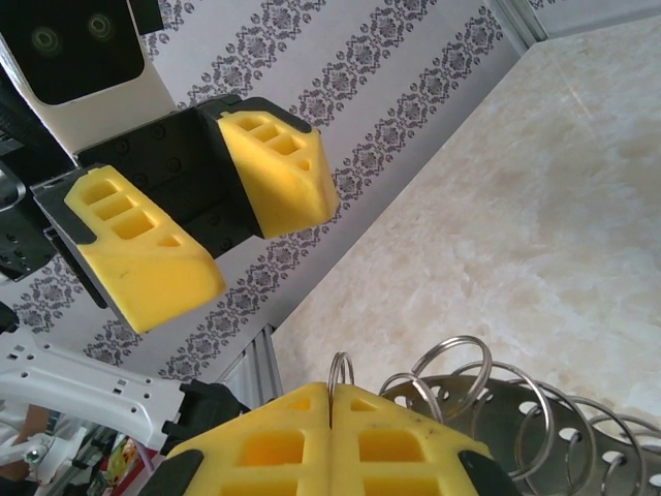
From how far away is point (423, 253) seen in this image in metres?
0.56

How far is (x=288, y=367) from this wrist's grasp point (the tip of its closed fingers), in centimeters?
57.1

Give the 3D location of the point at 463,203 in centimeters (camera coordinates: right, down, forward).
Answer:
(18.5, -6.9, 56.6)

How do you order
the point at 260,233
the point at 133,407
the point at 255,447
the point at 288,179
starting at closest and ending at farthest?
the point at 255,447 → the point at 288,179 → the point at 260,233 → the point at 133,407

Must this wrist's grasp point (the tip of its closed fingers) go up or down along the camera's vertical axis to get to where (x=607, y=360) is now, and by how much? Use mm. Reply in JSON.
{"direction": "down", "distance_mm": 45}

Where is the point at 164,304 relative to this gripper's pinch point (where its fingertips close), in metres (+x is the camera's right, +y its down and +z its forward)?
(-0.050, -0.020, 0.026)

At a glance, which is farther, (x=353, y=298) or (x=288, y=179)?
(x=353, y=298)

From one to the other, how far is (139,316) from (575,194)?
441mm

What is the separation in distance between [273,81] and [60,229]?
0.62 meters

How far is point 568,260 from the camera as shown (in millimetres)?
379

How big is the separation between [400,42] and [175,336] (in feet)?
2.21

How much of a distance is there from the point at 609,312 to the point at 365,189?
504 millimetres

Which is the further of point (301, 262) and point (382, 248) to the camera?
point (301, 262)

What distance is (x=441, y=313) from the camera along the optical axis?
0.46 meters

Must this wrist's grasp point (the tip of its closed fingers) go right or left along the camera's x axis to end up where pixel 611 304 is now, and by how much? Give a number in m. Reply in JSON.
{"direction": "right", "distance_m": 0.225}

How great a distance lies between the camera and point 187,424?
0.44 meters

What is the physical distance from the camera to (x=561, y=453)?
221 mm

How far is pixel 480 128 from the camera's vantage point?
66.1cm

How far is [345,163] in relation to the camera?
74.5 cm

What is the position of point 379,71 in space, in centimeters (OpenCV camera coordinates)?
(8.6, -31.6, 70.9)

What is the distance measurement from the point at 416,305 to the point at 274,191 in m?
0.38

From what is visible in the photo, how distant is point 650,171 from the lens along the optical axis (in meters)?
0.37

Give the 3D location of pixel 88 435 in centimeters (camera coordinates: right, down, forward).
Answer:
(-72.7, 54.9, 120.5)

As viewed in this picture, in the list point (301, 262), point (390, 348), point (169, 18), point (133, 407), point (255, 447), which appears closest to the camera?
point (255, 447)

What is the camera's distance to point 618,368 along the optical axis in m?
0.29

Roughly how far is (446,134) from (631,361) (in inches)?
22.61

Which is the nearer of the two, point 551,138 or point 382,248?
point 551,138
